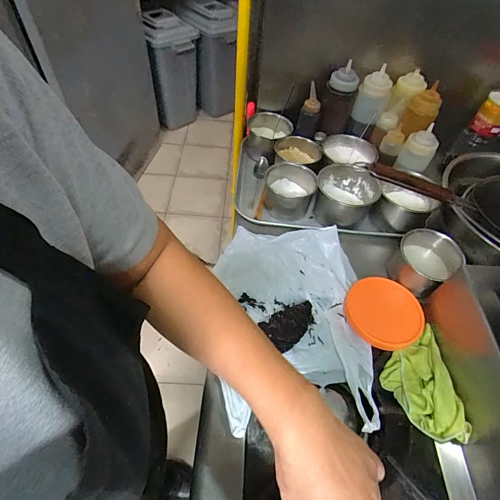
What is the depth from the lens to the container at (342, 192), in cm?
74.4
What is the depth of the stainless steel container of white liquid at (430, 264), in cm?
65.1
